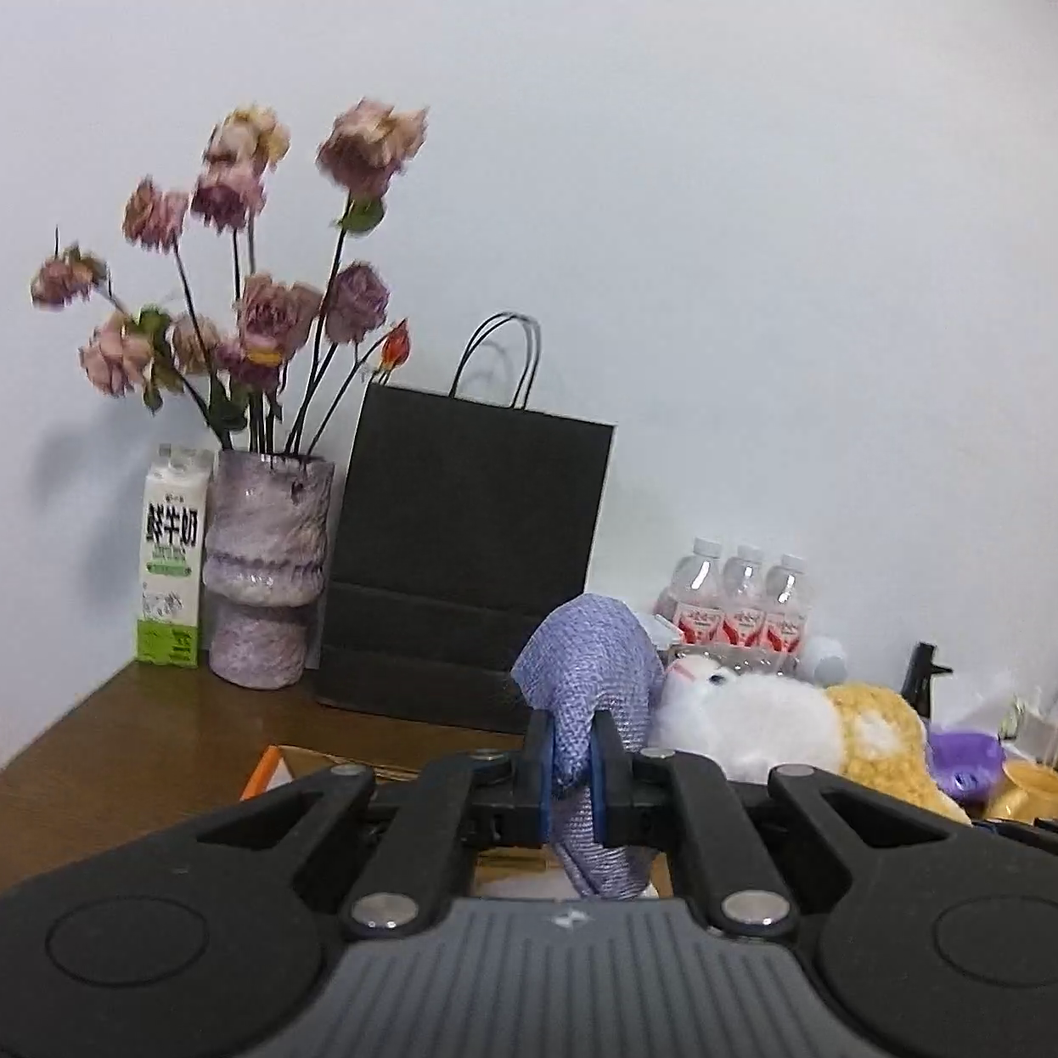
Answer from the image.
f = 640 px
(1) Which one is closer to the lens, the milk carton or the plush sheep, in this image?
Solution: plush sheep
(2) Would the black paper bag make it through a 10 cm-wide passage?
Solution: no
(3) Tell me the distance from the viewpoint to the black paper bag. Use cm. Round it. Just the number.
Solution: 62
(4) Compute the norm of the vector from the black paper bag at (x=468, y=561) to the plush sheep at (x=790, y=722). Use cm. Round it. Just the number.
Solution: 46
